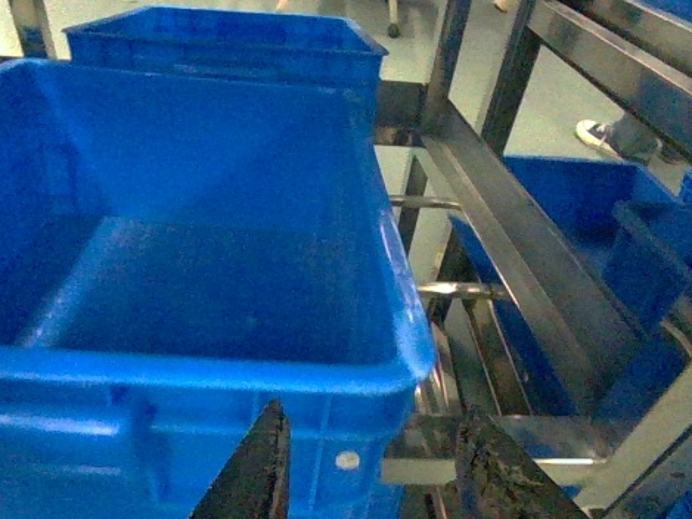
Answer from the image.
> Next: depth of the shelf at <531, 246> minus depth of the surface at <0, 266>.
~13.8 cm
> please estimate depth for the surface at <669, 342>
~37.7 cm
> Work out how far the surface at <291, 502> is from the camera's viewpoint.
~24.6 cm
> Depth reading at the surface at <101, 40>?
~58.9 cm
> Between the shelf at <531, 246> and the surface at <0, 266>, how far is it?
~53.1 cm
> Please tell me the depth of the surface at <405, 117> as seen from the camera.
~106.7 cm
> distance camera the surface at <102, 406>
~20.0 cm
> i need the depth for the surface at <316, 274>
~59.0 cm
